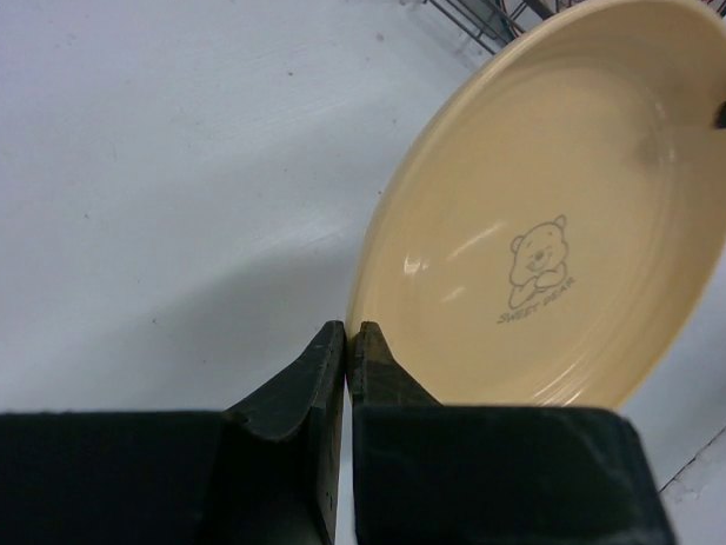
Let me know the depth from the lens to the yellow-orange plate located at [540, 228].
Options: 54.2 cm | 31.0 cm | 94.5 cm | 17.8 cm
17.8 cm
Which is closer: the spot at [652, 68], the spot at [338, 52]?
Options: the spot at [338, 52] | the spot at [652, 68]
the spot at [652, 68]
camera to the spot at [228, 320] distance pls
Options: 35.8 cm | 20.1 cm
35.8 cm
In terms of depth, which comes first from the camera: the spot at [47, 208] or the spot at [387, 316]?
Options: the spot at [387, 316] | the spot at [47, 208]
the spot at [387, 316]
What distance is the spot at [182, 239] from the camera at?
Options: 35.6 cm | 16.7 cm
35.6 cm
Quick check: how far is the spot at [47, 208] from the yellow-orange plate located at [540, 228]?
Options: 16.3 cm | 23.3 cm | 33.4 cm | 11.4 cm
33.4 cm
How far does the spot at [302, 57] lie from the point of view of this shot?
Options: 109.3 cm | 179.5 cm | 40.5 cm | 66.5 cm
40.5 cm
